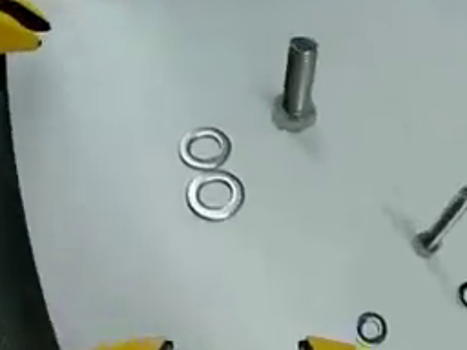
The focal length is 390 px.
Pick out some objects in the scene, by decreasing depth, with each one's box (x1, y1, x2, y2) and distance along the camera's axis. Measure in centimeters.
1. large metal bolt: [274, 36, 317, 131]; 25.6 cm
2. small metal washer: [186, 171, 244, 222]; 24.3 cm
3. small metal washer: [358, 312, 389, 345]; 18.5 cm

